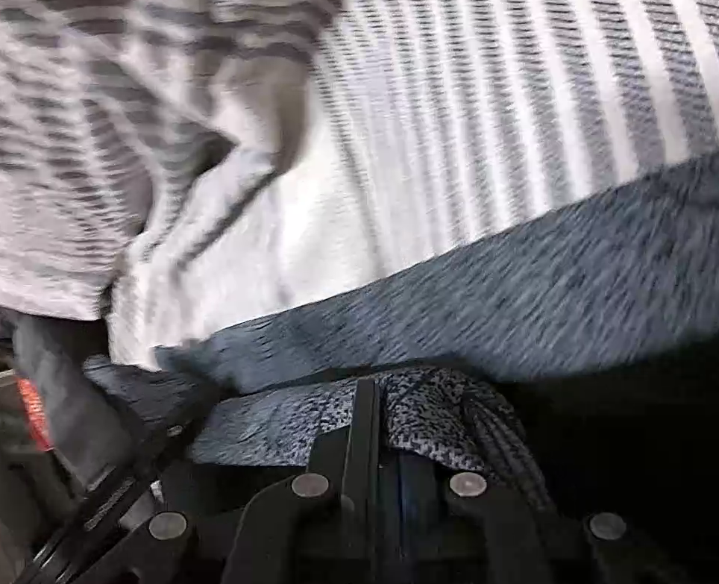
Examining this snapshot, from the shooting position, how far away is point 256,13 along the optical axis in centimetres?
19.4

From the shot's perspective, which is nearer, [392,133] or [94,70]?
[392,133]

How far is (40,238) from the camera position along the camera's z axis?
407 mm

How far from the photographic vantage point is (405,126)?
0.540 ft

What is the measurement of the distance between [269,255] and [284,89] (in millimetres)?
95

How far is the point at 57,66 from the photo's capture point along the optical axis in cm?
20.4

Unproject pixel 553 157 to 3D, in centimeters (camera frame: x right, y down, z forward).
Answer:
(5.1, -3.5, 11.0)

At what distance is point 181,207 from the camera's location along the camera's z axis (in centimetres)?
31.9

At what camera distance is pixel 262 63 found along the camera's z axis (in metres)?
0.223

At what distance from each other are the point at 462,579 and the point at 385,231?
14.4cm

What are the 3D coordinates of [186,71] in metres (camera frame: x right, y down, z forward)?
(-0.091, -0.112, 0.207)

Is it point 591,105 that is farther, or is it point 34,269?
point 34,269

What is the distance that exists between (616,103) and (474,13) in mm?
60

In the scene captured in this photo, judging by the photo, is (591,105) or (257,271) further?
(257,271)

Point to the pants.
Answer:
(656, 264)

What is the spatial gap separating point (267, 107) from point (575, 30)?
0.600 ft

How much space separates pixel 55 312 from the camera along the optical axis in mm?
632

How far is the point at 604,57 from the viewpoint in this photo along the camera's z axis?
0.092 m
